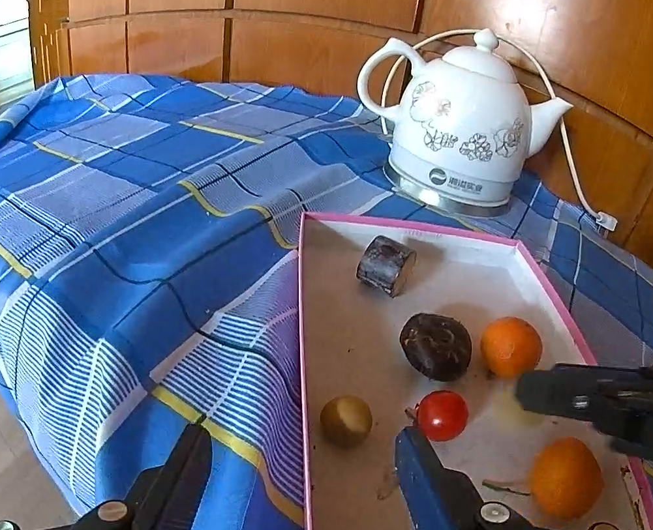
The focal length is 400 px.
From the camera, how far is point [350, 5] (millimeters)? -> 547 mm
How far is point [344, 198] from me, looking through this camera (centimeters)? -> 37.7 cm
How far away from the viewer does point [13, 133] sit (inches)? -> 19.2 in
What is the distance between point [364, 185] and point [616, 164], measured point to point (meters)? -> 0.369 m
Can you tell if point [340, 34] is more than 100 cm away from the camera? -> no
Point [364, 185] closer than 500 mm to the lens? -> yes
